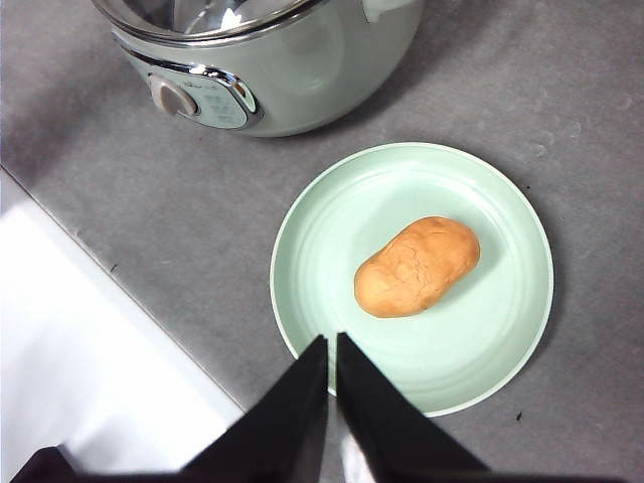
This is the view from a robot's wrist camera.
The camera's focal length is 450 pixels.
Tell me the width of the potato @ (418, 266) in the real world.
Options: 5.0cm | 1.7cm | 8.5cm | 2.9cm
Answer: 5.0cm
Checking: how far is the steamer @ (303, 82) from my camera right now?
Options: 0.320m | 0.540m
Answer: 0.320m
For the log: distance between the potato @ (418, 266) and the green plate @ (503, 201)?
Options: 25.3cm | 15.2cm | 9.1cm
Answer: 9.1cm
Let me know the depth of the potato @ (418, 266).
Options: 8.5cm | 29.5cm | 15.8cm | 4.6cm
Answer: 29.5cm
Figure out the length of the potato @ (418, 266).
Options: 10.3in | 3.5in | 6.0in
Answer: 3.5in
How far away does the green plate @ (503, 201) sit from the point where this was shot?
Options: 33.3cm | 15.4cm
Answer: 33.3cm
